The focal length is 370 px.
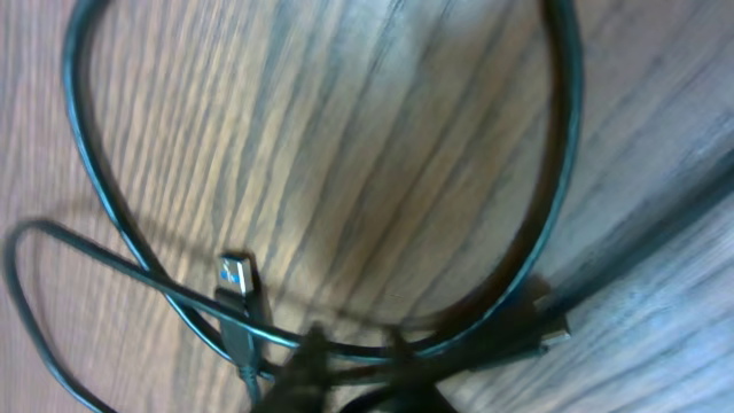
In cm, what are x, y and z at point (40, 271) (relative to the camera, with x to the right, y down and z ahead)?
(-14.9, 3.1, 17.0)

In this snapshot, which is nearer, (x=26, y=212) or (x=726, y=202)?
(x=726, y=202)

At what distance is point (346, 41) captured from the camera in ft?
0.303

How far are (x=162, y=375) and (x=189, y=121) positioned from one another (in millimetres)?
127

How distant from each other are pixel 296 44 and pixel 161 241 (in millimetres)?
91

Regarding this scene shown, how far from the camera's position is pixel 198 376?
16.5cm

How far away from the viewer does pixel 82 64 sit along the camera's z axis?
0.389 feet

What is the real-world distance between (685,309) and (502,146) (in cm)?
6.2

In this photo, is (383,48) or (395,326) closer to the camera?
(383,48)

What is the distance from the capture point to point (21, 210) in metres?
0.157

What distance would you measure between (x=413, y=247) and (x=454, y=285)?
17 mm

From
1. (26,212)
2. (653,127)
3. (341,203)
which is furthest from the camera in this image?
(26,212)

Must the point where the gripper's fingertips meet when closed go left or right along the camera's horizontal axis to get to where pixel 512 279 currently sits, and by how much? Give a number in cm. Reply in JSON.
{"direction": "right", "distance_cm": 4.1}

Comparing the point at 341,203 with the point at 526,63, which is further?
the point at 341,203

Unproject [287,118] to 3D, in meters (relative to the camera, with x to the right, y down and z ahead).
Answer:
(-0.021, -0.024, 0.105)

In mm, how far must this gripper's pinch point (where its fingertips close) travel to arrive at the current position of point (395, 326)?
29

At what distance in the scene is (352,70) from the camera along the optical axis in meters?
0.095

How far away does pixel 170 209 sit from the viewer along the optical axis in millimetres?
131

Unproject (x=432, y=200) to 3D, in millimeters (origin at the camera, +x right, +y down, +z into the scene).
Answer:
(19, -1, 101)

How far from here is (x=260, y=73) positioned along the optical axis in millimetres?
102

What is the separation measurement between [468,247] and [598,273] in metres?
0.033

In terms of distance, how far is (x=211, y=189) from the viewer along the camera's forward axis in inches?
4.82

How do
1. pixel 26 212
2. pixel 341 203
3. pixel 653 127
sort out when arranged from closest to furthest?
pixel 653 127
pixel 341 203
pixel 26 212

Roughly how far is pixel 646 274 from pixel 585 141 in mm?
38

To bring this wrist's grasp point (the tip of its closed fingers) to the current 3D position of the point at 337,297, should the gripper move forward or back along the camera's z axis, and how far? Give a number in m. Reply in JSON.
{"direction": "forward", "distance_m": 0.029}

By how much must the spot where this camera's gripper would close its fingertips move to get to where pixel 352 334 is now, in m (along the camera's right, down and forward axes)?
(-0.004, 0.010, 0.033)

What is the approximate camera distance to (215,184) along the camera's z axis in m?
0.121
